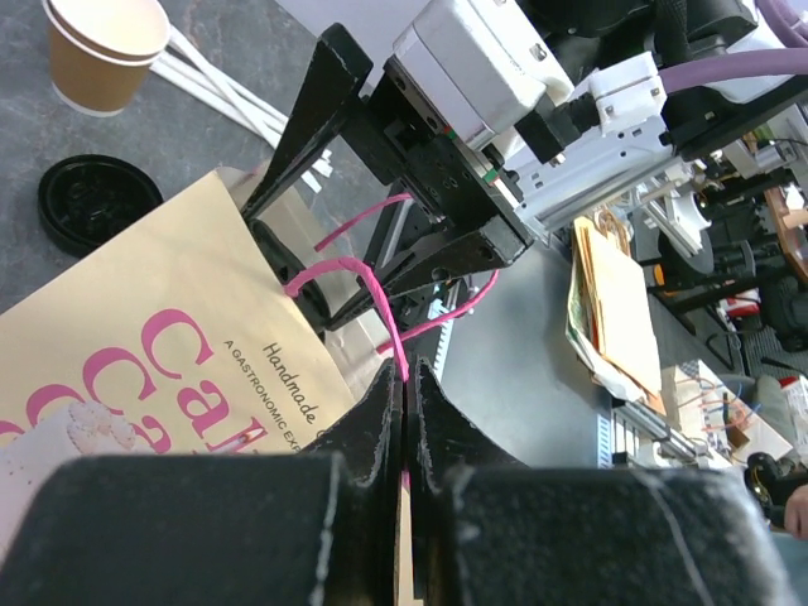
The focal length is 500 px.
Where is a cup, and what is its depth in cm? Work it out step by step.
Position in the image: (99, 72)
Endpoints: (51, 58), (155, 58)
Size in the image = 155 - 51 = 104 px
True size ≈ 8.7 cm
Depth = focal length * true size / size in the image = 500 * 8.7 / 104 = 41.8 cm
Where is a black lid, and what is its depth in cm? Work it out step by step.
Position in the image: (94, 196)
Endpoints: (44, 228), (133, 167)
Size in the image = sqrt((133 - 44)^2 + (228 - 167)^2) = 108 px
True size ≈ 8.8 cm
Depth = focal length * true size / size in the image = 500 * 8.8 / 108 = 40.7 cm
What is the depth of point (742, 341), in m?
3.870
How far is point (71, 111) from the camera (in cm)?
45.4
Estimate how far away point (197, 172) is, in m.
0.518
